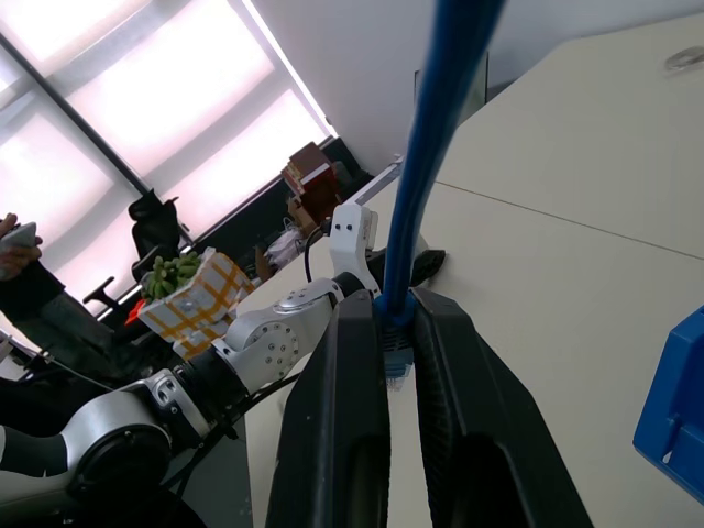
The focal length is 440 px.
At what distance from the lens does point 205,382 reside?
34.1cm

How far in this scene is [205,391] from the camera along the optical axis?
33.9 cm

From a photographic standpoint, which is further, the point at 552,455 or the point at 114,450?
the point at 114,450

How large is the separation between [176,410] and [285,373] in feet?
0.299

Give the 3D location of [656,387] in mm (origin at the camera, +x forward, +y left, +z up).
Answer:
(184, -132, -53)

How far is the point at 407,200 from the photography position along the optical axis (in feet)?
0.224

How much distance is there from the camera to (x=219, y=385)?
1.129 feet

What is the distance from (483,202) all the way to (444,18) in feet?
1.599

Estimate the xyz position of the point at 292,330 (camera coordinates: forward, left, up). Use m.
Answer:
(0.370, 0.047, -0.056)

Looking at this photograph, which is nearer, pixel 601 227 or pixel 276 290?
pixel 601 227

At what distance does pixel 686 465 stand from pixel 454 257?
30.7 cm

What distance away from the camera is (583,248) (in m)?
0.363

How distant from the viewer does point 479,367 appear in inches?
2.65

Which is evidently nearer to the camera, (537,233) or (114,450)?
(114,450)

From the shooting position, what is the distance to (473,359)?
6.9 cm

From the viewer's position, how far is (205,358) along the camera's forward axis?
354 millimetres

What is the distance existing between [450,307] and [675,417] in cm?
15.9

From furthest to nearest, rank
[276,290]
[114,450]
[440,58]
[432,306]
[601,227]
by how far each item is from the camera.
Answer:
1. [276,290]
2. [601,227]
3. [114,450]
4. [432,306]
5. [440,58]

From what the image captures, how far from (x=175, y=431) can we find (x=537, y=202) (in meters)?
0.400

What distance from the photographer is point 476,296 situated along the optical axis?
401 mm

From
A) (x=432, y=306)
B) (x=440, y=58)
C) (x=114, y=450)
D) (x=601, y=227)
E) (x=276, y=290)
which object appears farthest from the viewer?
(x=276, y=290)

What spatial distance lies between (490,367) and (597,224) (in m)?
0.365

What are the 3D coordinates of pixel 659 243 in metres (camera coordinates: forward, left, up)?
(0.319, -0.233, 0.016)
